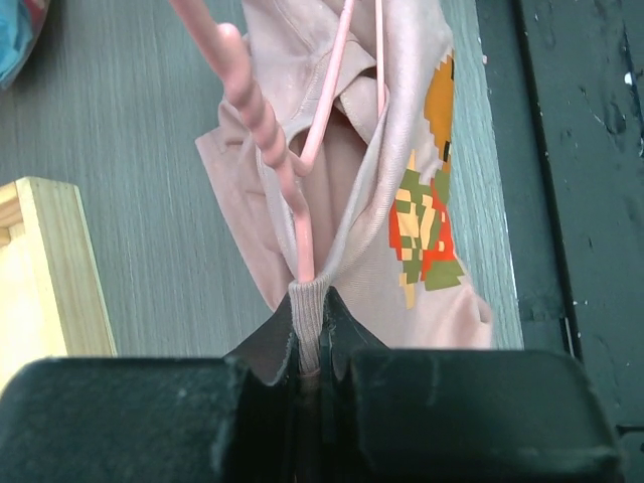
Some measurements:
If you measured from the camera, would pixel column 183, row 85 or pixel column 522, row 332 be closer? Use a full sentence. Between pixel column 183, row 85 and pixel column 522, row 332, the one more in the foreground is pixel column 522, row 332.
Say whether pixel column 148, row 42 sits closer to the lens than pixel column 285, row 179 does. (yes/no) no
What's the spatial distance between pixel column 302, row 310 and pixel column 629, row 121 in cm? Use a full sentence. Measured point to point, pixel column 302, row 310 and pixel column 629, row 121 are 28.7 centimetres apart.
